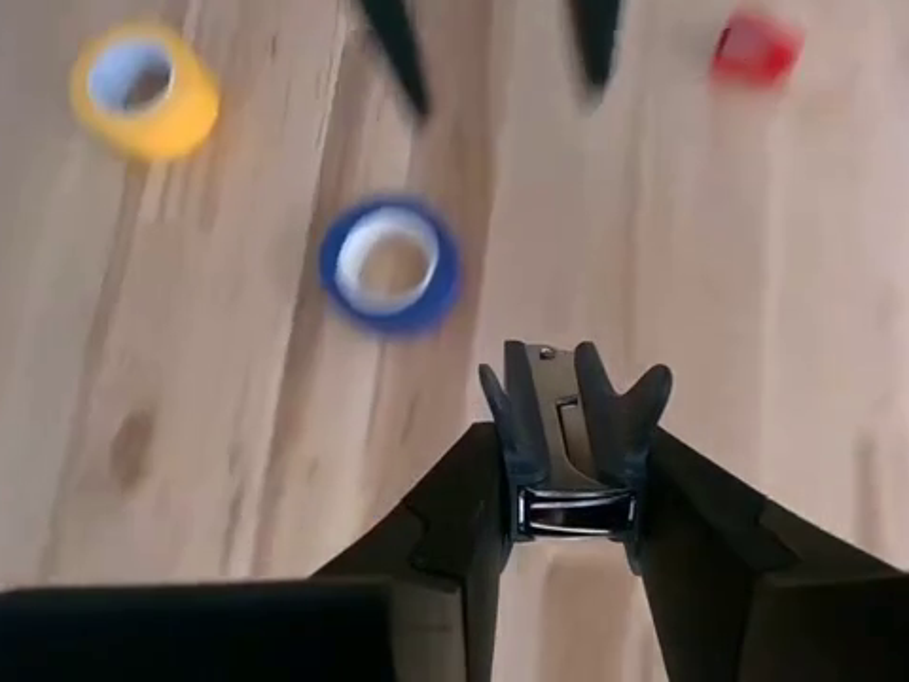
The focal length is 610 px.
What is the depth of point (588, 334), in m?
0.289
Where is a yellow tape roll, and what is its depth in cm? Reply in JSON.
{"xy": [142, 88], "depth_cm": 31.8}
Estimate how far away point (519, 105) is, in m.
0.312
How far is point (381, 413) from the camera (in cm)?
28.5
